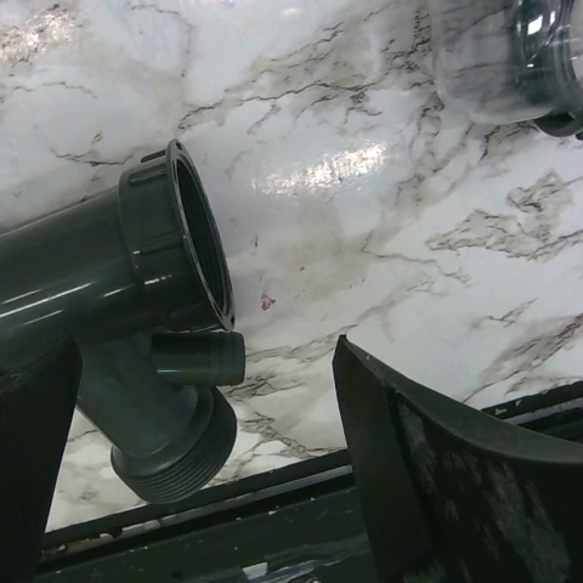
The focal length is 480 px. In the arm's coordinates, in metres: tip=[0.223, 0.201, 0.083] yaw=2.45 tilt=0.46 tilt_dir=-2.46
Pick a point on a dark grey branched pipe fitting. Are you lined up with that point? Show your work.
Dark grey branched pipe fitting: at (123, 264)
Where the gripper would land: (203, 335)
Error right in the image ≈ -0.024 m
Error up in the image ≈ 0.028 m
Image right, in the arm's axes = (cos(yaw), sin(yaw)) = (cos(2.45), sin(2.45)) = (-0.770, 0.638)
Image up, in the arm's axes = (-sin(yaw), cos(yaw)) = (-0.638, -0.770)
Move = error right · image right + error up · image up = -0.024 · (-0.770, 0.638) + 0.028 · (-0.638, -0.770) = (0.001, -0.037) m
Target = tip + move = (0.223, 0.201) + (0.001, -0.037) = (0.224, 0.164) m
Length of the move = √(0.001² + (-0.037)²) = 0.037 m
Lined up (within 0.02 m)? 0.037 ≥ 0.02, so no
